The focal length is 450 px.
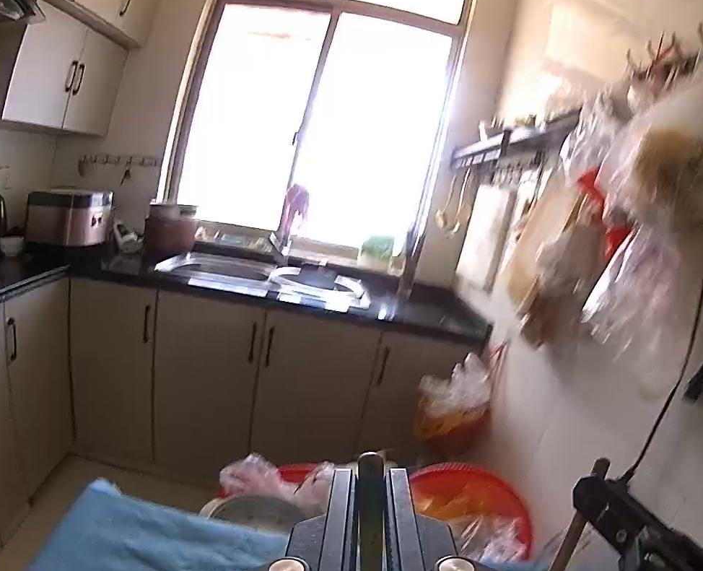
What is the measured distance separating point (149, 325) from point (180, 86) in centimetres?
109.9

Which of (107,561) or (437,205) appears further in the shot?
(437,205)

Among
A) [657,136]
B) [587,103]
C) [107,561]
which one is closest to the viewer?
[107,561]

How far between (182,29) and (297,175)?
36.06 inches

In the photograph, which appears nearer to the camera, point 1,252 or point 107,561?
point 107,561

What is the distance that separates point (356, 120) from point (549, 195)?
1.124 meters

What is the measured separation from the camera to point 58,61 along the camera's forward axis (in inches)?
47.91

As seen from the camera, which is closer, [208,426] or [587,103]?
[587,103]

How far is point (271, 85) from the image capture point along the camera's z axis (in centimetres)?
188.8

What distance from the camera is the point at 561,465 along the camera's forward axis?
2.657 feet

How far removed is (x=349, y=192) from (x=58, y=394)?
146.0 cm

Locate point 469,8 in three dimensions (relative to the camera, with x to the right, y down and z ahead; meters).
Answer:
(0.525, -1.351, 1.768)

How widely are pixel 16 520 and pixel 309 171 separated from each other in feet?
5.939

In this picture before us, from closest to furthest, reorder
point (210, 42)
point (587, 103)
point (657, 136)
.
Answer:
point (657, 136) < point (587, 103) < point (210, 42)

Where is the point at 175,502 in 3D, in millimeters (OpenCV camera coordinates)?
(-653, 752, 1374)

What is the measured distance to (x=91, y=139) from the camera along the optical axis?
1.758 metres

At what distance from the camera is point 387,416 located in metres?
1.454

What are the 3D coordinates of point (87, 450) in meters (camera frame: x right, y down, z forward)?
(-1.077, 0.610, 1.469)

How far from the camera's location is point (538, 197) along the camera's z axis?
1.197m

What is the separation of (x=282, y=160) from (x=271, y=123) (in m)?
0.186

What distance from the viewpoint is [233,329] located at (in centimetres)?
138.7

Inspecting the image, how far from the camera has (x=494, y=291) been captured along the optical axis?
1434mm

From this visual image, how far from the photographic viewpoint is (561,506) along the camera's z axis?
29.77 inches
